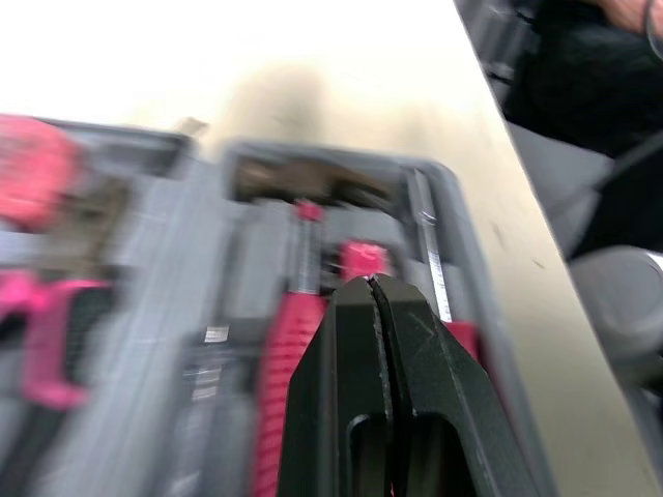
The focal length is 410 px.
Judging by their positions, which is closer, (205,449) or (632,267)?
(205,449)

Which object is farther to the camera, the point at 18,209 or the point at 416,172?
the point at 416,172

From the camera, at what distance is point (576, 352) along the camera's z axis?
0.550 ft

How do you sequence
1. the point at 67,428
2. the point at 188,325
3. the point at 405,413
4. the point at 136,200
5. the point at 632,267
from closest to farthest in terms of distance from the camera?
1. the point at 405,413
2. the point at 67,428
3. the point at 188,325
4. the point at 136,200
5. the point at 632,267

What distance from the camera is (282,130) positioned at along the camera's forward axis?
0.856 feet

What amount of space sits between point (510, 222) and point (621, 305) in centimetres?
12.8

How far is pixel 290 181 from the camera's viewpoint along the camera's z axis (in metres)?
0.19

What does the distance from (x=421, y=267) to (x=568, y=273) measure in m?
0.09

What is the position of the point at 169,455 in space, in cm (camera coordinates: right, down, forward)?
(-4.8, 6.0, 11.7)

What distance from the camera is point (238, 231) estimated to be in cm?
17.0

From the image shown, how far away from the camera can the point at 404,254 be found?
0.553ft

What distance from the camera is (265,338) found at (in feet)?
0.45

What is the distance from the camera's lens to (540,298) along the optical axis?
0.19 metres

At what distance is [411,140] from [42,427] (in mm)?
236

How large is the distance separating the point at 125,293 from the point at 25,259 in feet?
0.15

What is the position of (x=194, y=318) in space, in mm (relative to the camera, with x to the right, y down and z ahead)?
(-51, 25, 146)

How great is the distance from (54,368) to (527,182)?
25.0 centimetres

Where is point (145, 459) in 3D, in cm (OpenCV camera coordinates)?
(-5.4, 6.0, 11.4)

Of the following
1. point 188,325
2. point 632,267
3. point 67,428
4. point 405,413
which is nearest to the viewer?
point 405,413

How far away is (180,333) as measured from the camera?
0.461 ft

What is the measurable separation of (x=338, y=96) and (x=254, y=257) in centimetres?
18.0

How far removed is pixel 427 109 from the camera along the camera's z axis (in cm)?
29.5

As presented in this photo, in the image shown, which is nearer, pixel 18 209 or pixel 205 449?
pixel 205 449
